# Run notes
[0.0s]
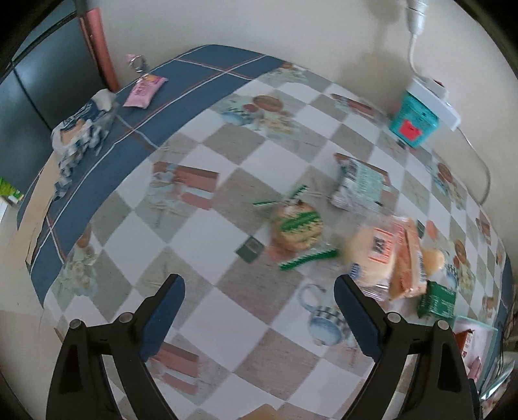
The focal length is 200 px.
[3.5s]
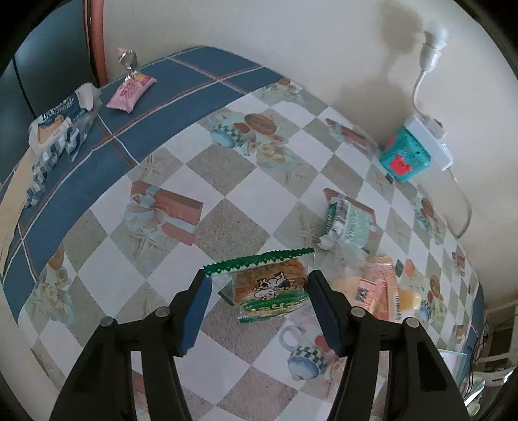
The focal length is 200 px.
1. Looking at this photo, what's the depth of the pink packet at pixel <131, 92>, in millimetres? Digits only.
219
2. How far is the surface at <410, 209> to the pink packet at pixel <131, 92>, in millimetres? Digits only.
534
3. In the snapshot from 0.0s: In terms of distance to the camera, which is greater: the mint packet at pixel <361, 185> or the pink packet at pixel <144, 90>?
pink packet
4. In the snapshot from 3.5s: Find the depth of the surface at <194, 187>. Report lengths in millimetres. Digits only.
215
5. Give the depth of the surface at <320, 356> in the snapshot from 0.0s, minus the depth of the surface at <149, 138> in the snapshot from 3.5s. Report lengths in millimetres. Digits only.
-65
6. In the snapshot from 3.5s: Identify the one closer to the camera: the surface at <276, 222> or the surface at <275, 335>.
surface at <275, 335>
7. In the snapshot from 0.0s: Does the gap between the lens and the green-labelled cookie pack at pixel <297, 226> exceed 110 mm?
Yes.
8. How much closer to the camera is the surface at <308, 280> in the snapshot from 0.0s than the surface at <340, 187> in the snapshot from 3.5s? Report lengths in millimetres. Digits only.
77
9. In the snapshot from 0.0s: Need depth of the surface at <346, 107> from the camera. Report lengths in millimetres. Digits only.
300
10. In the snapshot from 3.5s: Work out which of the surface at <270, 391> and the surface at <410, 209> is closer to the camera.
surface at <270, 391>
